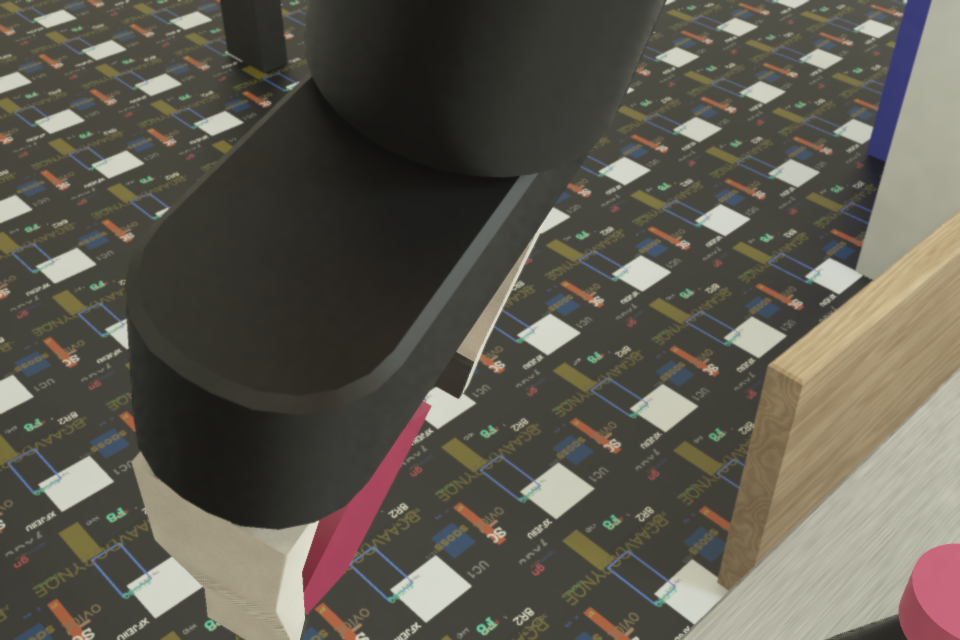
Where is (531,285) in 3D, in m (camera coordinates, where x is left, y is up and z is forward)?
(-0.101, 0.067, 2.135)

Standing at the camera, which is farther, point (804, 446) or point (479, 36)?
point (804, 446)

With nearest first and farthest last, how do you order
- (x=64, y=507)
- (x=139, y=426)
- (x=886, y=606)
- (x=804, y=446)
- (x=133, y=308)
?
(x=133, y=308) → (x=139, y=426) → (x=886, y=606) → (x=804, y=446) → (x=64, y=507)

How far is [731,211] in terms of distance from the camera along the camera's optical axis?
2.339 metres

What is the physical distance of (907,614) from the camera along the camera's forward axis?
0.261 meters

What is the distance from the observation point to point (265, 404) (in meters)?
0.139

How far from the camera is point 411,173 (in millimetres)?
167

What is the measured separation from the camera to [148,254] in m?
0.148

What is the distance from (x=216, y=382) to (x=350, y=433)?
2.1 centimetres

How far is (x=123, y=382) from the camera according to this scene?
191.4cm

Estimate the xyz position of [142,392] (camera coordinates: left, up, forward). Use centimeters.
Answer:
(4.7, -1.0, 15.3)

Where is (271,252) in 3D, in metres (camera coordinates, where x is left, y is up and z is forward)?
(0.029, 0.009, 0.152)

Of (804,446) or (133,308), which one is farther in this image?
(804,446)

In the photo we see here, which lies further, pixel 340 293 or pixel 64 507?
pixel 64 507

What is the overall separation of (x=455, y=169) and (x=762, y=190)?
234.0cm

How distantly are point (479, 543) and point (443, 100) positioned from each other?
1.536 metres

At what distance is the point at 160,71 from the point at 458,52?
286.0 cm

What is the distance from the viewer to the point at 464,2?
0.141 metres

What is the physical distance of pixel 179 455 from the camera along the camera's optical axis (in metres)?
0.157

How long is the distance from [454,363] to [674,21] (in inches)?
115.73

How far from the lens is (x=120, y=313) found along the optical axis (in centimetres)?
206.0

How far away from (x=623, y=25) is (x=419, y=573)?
151.3 cm

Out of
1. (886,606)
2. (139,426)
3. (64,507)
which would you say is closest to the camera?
(139,426)
